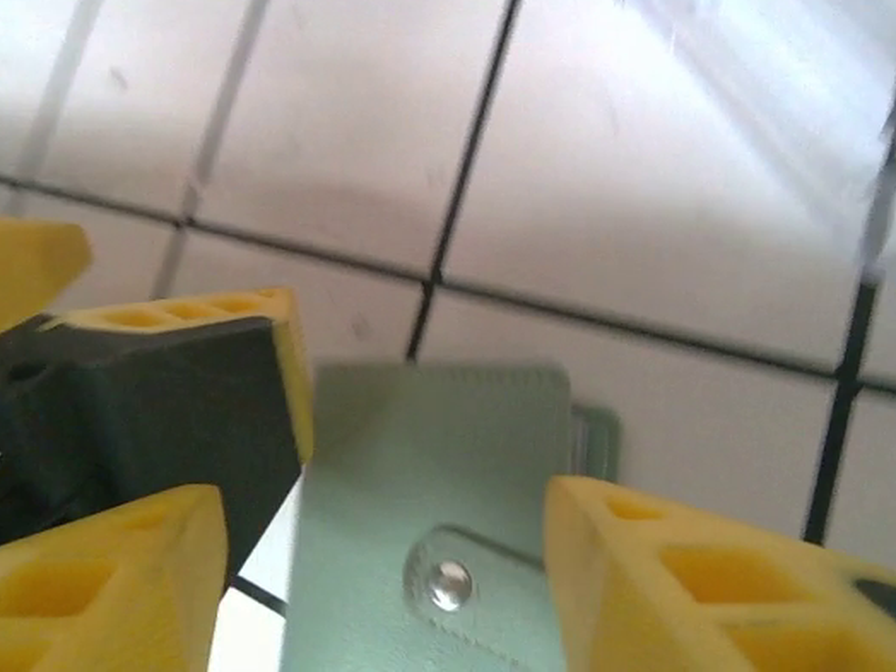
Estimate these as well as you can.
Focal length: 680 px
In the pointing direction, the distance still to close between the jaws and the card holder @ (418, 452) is 70 mm.
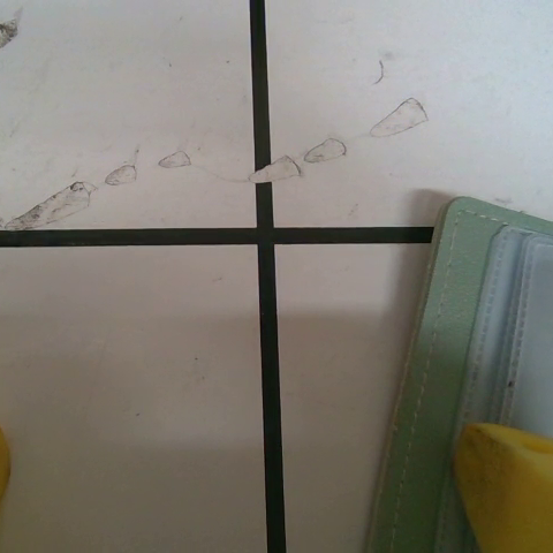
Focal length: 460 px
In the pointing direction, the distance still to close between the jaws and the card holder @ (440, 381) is 8 mm.
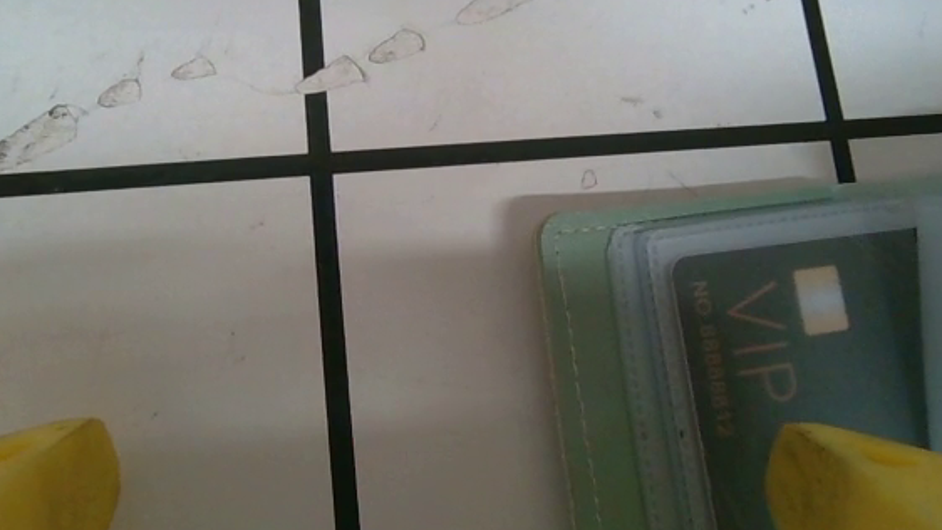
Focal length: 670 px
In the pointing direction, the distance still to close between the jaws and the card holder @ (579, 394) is 18 mm.
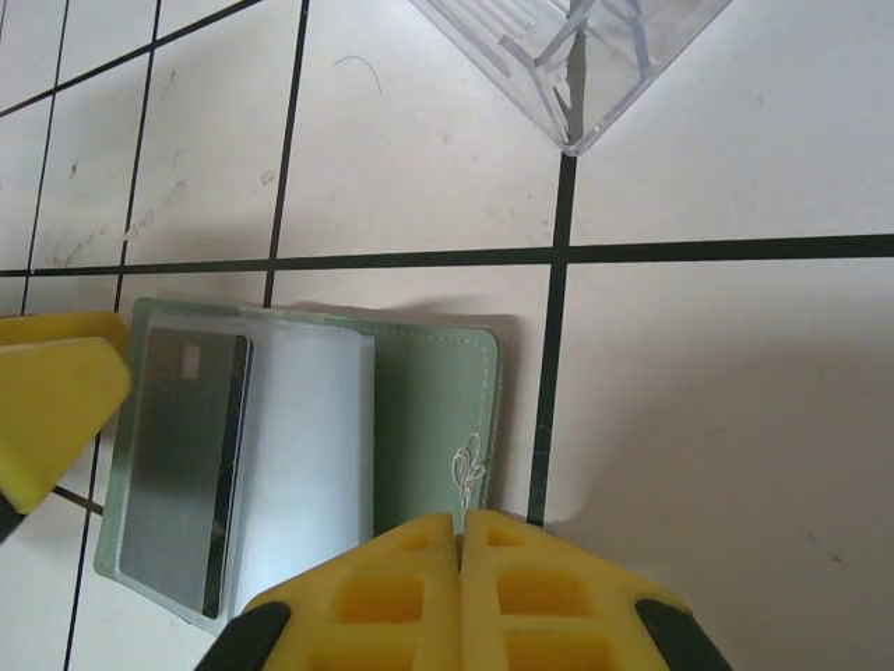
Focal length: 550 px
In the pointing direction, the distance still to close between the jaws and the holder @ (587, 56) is 74 mm.
